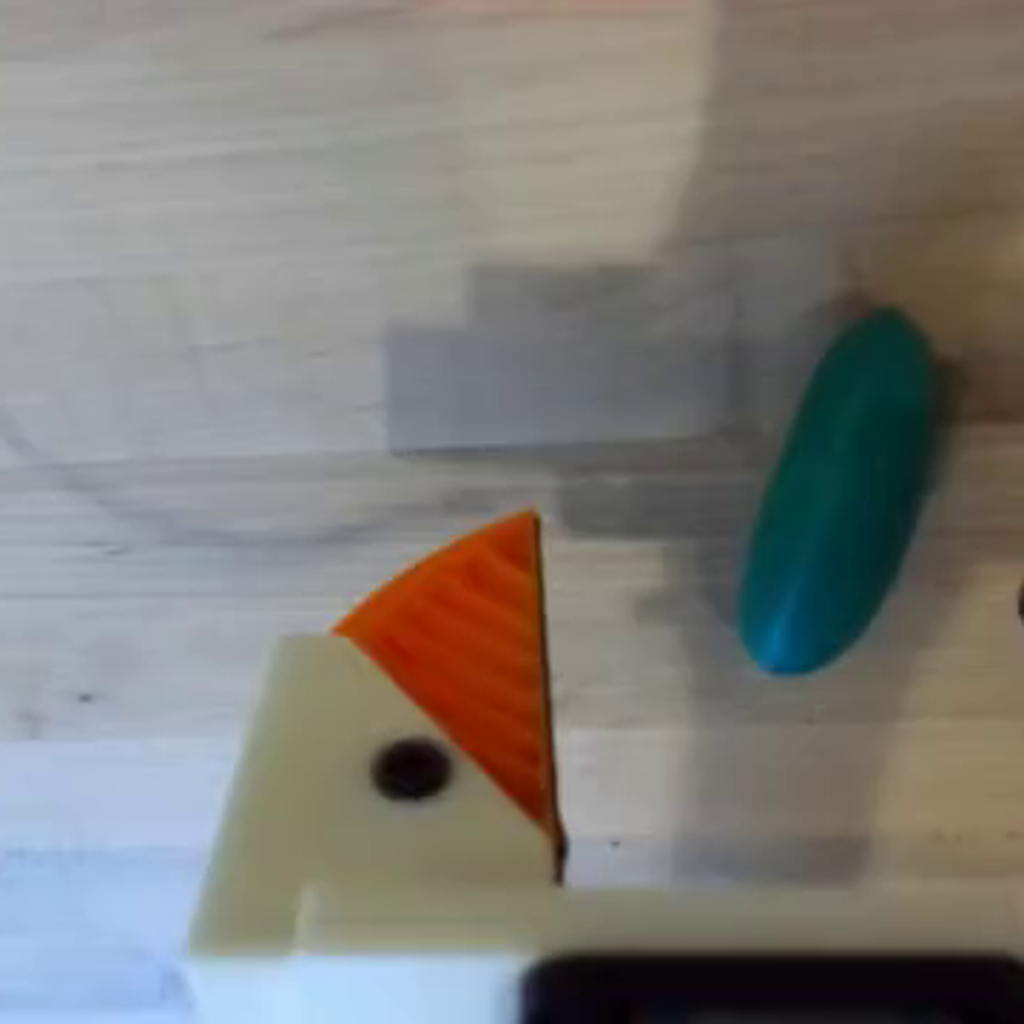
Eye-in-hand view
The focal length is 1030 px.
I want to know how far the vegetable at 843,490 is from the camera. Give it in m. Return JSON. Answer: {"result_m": 0.213}
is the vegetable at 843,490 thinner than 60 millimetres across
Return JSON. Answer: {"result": true}
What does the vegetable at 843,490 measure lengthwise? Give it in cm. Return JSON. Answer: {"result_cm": 8.7}
